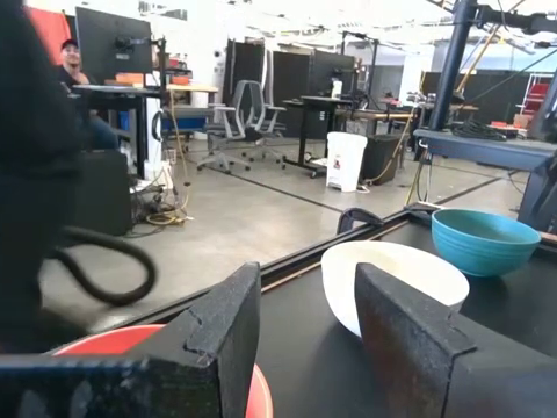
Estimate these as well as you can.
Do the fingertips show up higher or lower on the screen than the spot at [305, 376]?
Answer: The fingertips are higher in the photo.
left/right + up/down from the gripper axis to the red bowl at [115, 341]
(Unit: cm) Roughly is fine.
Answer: It's 12cm left and 11cm down.
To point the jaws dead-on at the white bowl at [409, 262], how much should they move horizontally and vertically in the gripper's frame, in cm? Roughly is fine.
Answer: Go 15cm right and 15cm down.
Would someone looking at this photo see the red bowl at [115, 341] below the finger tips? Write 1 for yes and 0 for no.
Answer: 1.
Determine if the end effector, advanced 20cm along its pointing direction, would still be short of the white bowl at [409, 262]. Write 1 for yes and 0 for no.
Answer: 1
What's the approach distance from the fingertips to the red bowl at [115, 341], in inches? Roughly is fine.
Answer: 4in in the pointing direction.
